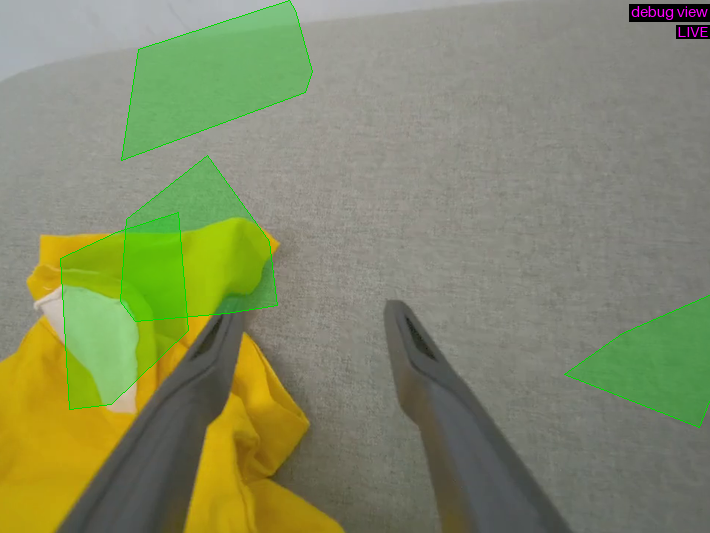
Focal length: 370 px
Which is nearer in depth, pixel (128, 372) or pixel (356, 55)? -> pixel (128, 372)
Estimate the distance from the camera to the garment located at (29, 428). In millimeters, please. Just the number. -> 152
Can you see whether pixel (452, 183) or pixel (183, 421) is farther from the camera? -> pixel (452, 183)
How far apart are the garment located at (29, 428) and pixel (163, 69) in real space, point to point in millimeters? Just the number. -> 326
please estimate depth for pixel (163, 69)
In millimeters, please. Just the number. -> 332
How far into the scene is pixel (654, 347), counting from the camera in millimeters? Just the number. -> 155
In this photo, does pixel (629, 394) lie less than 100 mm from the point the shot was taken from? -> no
